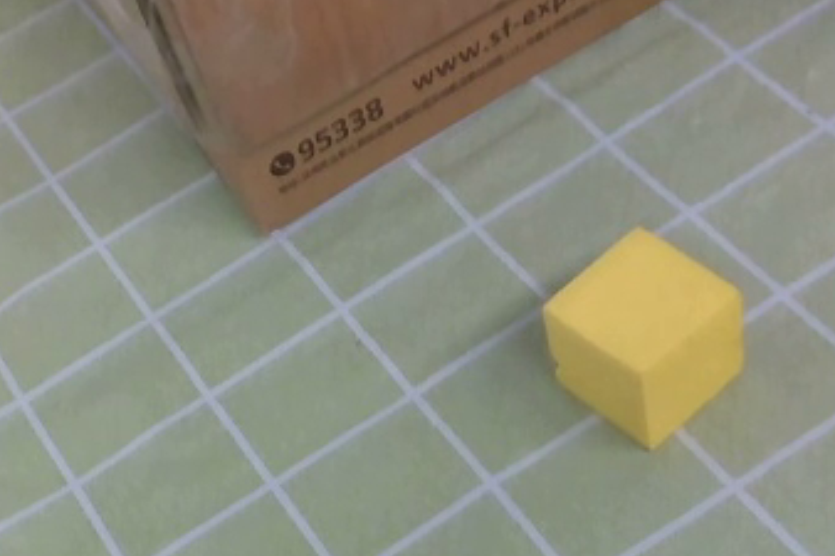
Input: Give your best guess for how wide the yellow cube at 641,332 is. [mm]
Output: 48 millimetres
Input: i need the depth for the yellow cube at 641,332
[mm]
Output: 380 millimetres
